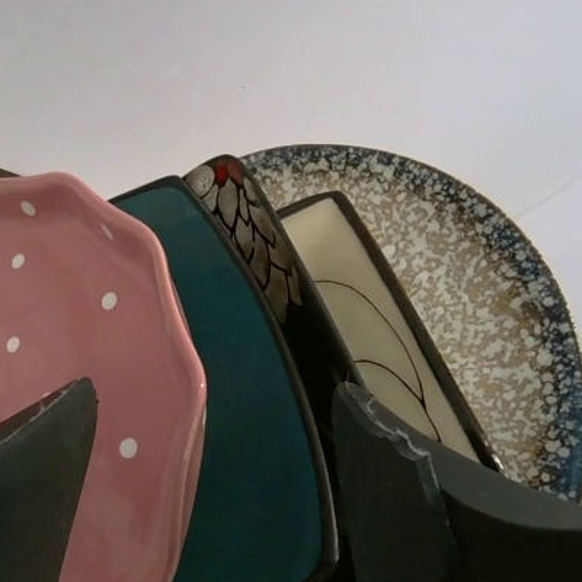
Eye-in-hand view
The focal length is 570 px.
In the frame, are the gripper jaws left or right of the pink dotted scalloped plate at [24, 287]?
right
Looking at the picture, would you say the pink dotted scalloped plate at [24, 287] is left or right of the speckled plate at [489, 301]?
left
After a forward step of 10 centimetres, would the gripper's fingertips sit short of the pink dotted scalloped plate at [24, 287]? (Y/N)
N
